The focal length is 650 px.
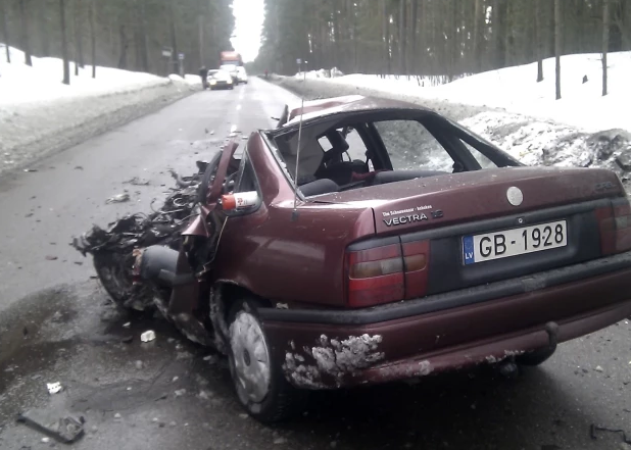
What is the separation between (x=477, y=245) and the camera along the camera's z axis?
2.93m

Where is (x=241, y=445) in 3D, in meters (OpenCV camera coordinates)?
(-0.36, 1.07, 3.17)

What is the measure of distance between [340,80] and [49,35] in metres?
25.4

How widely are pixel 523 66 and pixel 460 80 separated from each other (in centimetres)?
265

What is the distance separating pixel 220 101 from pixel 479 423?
1184 inches

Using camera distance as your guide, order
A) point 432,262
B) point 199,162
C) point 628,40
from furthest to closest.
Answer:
point 628,40
point 199,162
point 432,262

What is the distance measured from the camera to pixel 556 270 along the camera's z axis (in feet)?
10.1

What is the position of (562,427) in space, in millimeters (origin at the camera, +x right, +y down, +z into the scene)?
(1210, 992, 3203)

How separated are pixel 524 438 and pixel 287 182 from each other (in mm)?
1710

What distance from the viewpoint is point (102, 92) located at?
30.6m

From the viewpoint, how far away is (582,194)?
3.20m

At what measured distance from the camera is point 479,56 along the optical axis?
29058mm

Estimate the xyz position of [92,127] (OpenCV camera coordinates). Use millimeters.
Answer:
(-6528, -2868, 19083)

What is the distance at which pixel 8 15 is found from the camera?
4500 centimetres

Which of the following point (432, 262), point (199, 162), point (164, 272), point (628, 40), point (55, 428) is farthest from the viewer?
point (628, 40)

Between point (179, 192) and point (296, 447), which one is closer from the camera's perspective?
point (296, 447)

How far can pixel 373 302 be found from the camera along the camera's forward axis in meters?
2.73

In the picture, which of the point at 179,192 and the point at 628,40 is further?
the point at 628,40

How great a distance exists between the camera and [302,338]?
115 inches

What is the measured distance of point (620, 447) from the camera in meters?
3.01

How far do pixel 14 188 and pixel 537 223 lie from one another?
899 cm

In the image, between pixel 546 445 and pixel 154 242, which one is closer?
pixel 546 445

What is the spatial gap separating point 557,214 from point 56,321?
3678 millimetres
